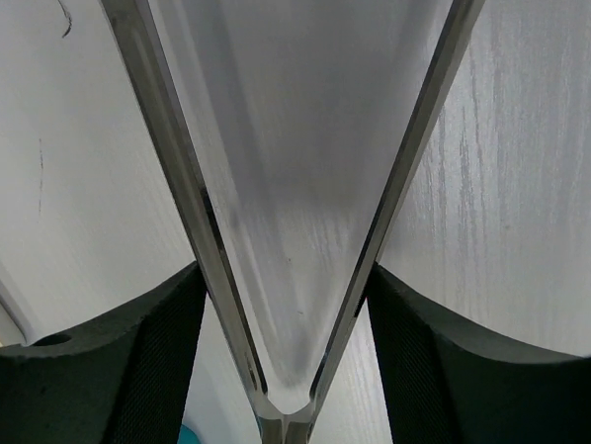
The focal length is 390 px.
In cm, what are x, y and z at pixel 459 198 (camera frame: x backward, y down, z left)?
(-14.1, -0.9, -6.0)

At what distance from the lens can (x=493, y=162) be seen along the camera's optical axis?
0.438 feet

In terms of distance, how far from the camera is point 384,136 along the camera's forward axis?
13.4cm

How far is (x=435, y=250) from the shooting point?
0.154 m

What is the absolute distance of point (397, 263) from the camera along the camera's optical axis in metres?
0.159

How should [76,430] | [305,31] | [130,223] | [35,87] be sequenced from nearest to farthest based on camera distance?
[76,430] < [305,31] < [35,87] < [130,223]

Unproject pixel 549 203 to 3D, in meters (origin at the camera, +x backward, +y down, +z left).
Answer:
(-0.138, -0.007, -0.091)

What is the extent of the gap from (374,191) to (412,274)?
0.042 m

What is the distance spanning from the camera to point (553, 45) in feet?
0.374

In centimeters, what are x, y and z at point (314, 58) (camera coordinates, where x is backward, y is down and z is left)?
(-12.4, -5.2, -0.6)

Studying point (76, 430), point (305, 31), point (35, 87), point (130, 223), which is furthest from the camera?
point (130, 223)

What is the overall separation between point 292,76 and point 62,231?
126 millimetres

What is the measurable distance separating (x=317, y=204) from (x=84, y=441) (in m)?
0.105

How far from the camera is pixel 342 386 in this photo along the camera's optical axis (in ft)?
0.661

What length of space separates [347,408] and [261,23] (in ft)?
0.628

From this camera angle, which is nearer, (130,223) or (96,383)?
(96,383)

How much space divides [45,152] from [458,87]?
15.6cm

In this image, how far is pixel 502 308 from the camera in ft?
0.536

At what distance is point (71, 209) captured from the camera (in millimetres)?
167

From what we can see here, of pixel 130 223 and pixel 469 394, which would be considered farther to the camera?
pixel 130 223

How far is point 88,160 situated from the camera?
0.504ft

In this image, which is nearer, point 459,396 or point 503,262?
point 459,396

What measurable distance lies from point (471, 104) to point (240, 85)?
76mm
